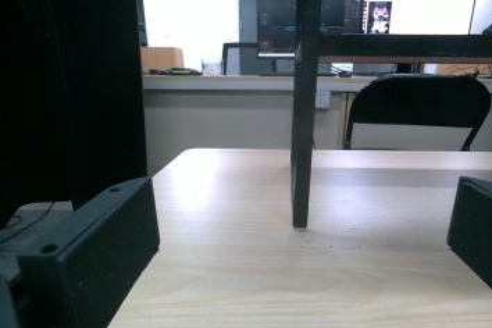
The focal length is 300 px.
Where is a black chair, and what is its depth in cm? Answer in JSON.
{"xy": [416, 104], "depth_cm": 98.0}
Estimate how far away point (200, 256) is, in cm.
24.3
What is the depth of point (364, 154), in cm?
51.0
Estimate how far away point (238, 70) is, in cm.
221.3
